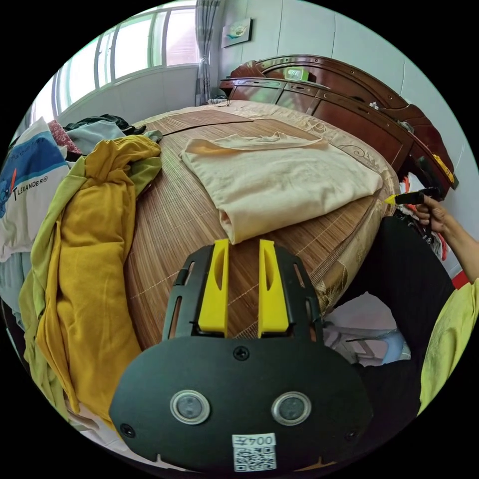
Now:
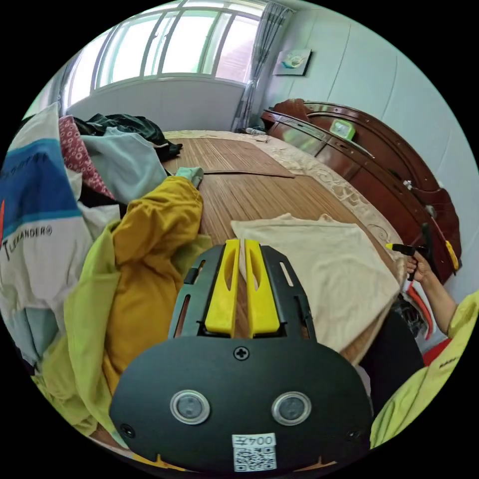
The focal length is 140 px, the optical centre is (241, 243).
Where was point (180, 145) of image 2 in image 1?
[144, 127]
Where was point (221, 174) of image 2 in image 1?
[179, 132]
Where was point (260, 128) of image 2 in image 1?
[221, 97]
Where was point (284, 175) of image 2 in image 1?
[242, 121]
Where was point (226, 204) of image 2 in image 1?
[181, 145]
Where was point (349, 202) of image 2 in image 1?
[316, 131]
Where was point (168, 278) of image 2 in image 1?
[123, 182]
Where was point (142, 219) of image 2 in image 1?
[104, 146]
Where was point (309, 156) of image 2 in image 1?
[270, 105]
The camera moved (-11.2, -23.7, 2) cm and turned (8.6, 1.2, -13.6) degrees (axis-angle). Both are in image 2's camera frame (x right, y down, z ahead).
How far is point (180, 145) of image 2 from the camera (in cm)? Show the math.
Match in image 1: (144, 127)
Lens distortion: too large to triangulate
Depth by eye: about 75.8 cm
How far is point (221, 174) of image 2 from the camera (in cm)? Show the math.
Match in image 1: (179, 132)
Lens distortion: too large to triangulate
Depth by eye: about 63.3 cm
